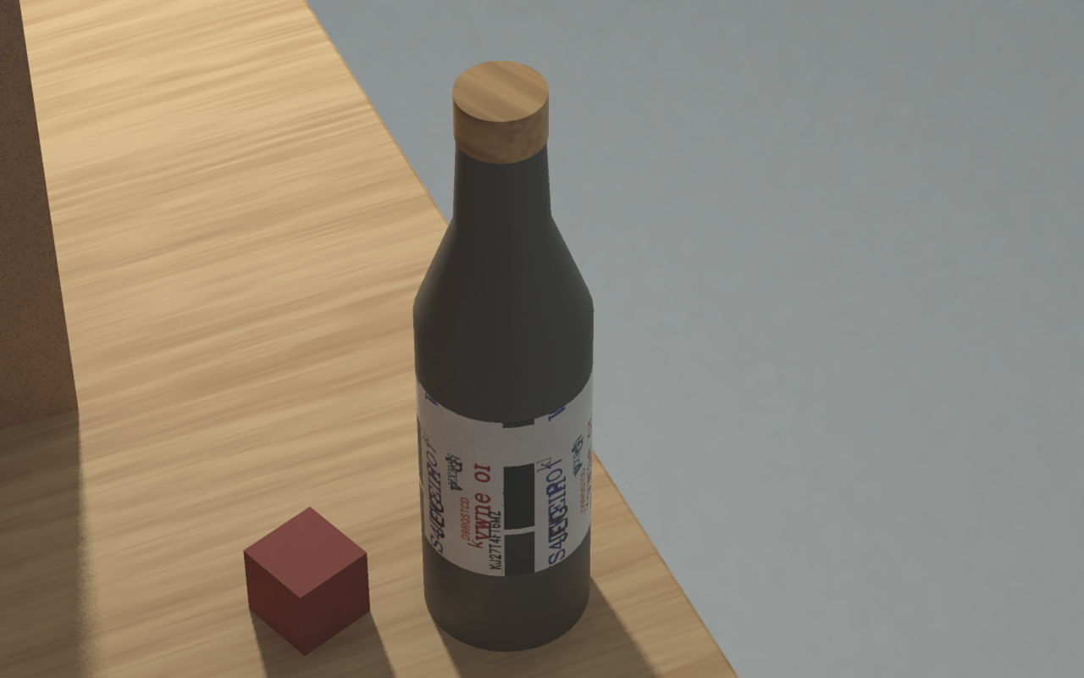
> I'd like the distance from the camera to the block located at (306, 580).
109.9 cm.
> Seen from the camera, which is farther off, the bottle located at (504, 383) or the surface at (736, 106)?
The surface at (736, 106).
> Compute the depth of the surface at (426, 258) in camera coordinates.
126.6 cm.
